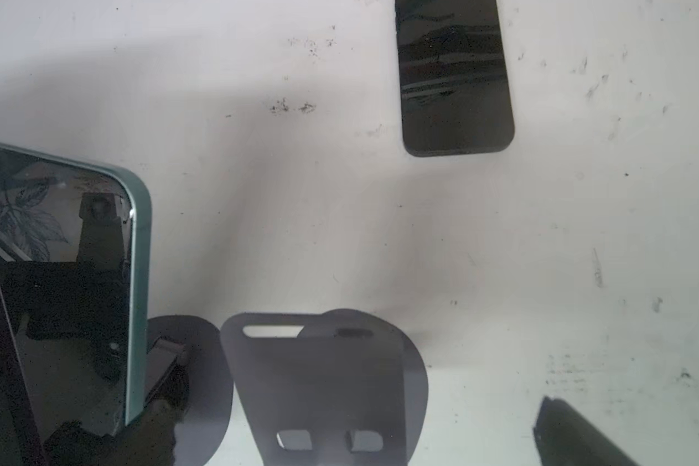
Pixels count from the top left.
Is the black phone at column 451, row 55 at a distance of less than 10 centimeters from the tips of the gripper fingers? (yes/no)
No.
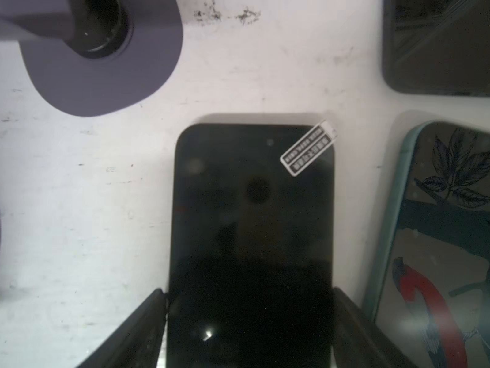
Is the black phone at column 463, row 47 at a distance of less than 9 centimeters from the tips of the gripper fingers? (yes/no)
No.
